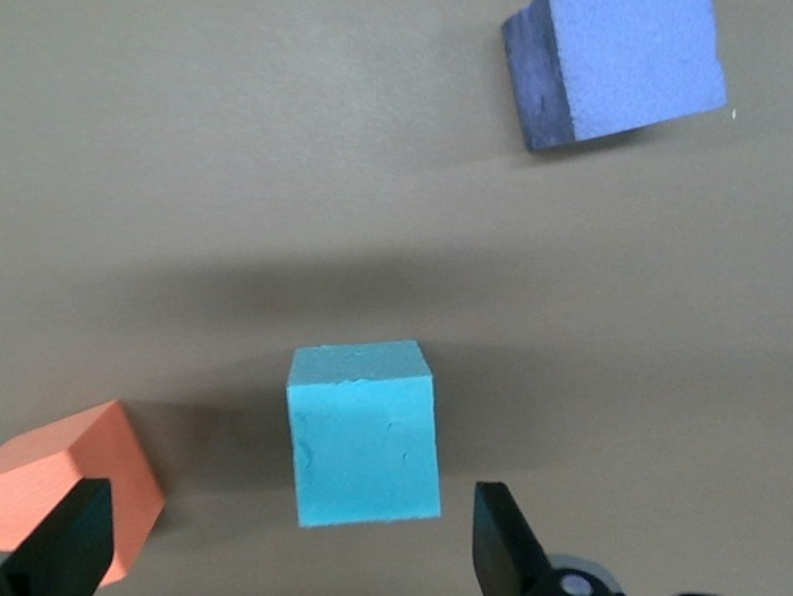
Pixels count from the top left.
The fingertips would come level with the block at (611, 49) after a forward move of 7 centimeters.
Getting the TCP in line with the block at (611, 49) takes 11 centimeters right and 14 centimeters up.
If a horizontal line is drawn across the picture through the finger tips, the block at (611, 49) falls above it.
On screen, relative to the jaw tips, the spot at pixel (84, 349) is higher.
